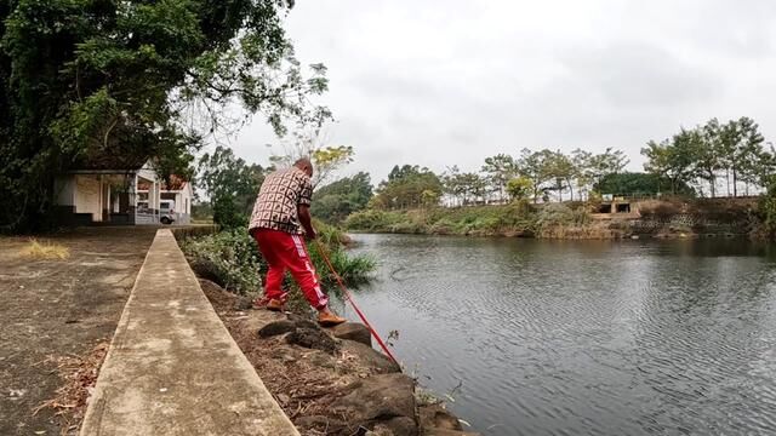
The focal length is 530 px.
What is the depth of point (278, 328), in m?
3.947
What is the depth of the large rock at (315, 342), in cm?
381.9
